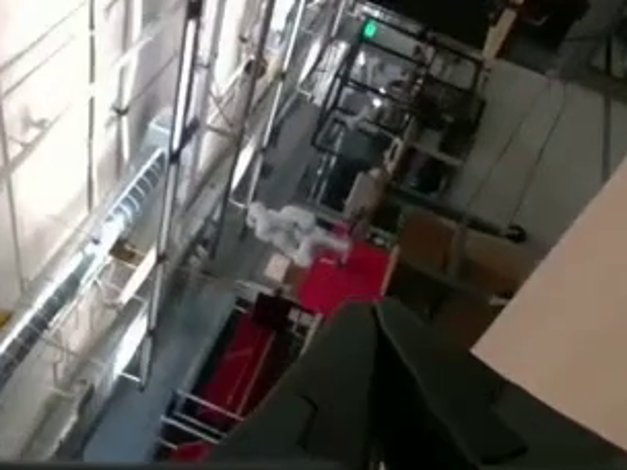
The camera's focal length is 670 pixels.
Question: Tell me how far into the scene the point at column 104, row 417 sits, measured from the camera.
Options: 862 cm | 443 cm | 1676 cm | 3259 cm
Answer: 443 cm

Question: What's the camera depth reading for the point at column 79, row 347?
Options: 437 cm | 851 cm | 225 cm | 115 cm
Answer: 437 cm

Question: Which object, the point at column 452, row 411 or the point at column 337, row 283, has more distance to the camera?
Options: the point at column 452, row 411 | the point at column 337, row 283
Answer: the point at column 337, row 283

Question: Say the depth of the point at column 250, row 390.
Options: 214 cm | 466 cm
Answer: 466 cm

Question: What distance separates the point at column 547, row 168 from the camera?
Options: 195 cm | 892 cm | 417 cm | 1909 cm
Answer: 417 cm

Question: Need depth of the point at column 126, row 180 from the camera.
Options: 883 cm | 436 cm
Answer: 436 cm

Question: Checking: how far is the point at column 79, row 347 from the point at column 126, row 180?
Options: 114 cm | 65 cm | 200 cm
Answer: 114 cm

